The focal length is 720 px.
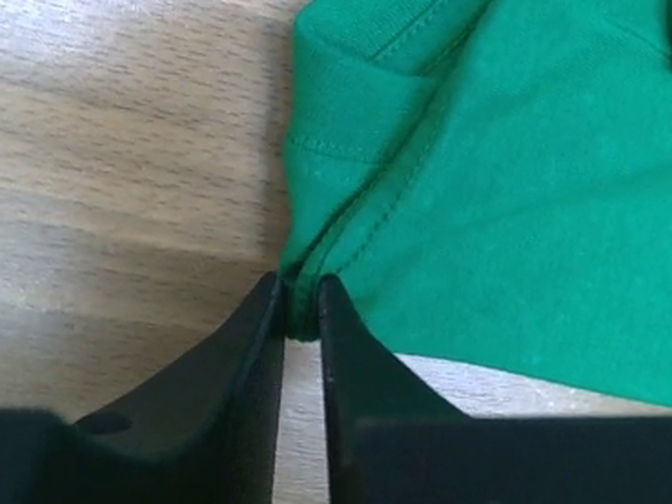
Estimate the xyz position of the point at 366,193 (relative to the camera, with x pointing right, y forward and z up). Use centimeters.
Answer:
(0.7, 15.3, 1.3)

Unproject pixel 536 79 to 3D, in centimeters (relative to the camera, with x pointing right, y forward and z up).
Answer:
(4.5, 15.9, 3.9)

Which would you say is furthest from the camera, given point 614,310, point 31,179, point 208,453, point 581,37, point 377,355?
point 614,310

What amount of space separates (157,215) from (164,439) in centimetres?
8.2

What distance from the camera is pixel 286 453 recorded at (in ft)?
0.548

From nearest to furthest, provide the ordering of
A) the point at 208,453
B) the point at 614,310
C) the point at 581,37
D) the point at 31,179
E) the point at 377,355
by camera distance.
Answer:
1. the point at 208,453
2. the point at 377,355
3. the point at 31,179
4. the point at 581,37
5. the point at 614,310

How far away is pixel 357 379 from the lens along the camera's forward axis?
92 millimetres

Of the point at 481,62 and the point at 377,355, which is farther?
the point at 481,62

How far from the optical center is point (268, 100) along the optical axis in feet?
0.478

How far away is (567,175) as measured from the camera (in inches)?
6.58

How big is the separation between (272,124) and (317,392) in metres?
0.062

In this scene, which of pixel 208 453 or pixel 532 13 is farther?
pixel 532 13

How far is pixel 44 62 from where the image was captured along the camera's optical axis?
13.3 cm

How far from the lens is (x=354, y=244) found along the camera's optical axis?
15.4cm

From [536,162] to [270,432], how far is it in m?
0.088

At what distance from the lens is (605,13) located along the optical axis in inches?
6.34

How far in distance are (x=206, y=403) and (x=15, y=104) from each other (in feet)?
0.268

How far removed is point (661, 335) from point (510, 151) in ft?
0.224

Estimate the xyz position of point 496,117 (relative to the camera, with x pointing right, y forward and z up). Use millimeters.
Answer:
(36, 158, 30)

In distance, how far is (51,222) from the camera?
0.461 feet

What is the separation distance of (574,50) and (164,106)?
93mm

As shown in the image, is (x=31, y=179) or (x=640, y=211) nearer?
(x=31, y=179)

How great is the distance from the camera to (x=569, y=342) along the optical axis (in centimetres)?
17.9
